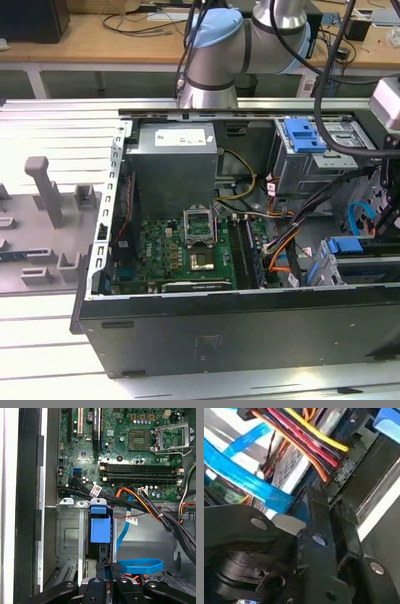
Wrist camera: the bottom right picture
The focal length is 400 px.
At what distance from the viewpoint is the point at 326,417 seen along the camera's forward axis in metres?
0.175

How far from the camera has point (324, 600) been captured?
0.091 m

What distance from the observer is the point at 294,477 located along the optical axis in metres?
0.179

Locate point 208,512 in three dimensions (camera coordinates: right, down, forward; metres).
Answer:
(-0.026, 0.002, 0.109)

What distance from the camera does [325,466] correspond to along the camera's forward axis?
16.3 cm

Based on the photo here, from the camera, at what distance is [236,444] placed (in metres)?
0.254

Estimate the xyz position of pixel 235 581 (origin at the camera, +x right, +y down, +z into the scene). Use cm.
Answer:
(-2.0, 2.2, 11.5)

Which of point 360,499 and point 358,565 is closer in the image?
point 358,565

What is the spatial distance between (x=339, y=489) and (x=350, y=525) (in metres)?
0.026

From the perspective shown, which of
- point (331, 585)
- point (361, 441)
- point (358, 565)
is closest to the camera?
point (331, 585)

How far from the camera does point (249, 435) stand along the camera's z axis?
0.253m

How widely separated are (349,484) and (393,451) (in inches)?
0.90

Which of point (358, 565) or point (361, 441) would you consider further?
point (361, 441)

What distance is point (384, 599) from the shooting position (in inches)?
4.48

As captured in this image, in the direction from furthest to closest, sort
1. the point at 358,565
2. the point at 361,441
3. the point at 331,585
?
the point at 361,441 → the point at 358,565 → the point at 331,585

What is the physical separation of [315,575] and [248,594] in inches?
1.12

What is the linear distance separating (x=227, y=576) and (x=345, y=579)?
41 millimetres

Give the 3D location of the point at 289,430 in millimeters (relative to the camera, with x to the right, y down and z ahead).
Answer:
(-5, -30, 162)

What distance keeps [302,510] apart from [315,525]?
0.022 meters

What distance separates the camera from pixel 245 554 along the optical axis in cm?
11.1

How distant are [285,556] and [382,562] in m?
0.174

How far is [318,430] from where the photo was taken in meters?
0.163

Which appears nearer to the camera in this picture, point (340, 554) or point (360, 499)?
point (340, 554)
